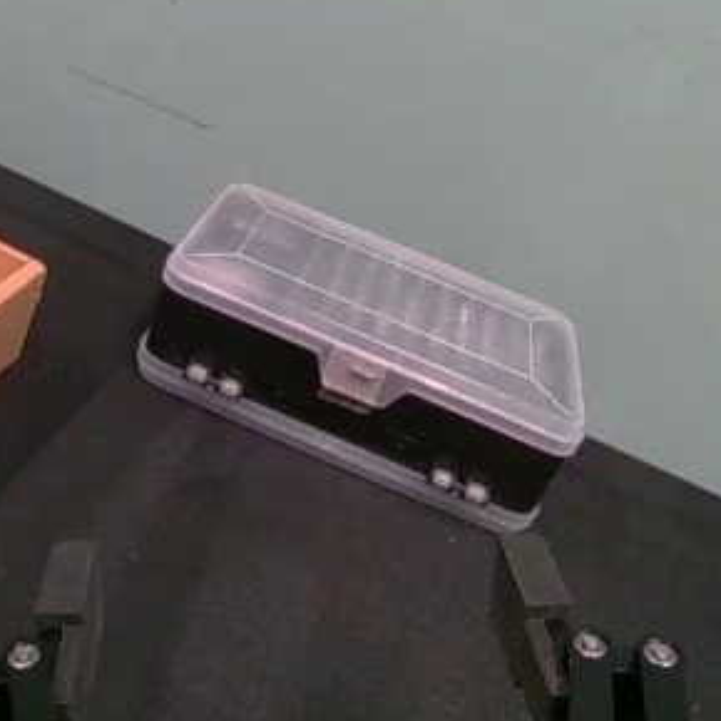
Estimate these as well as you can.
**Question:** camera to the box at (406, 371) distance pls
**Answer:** Approximately 33.6 cm.

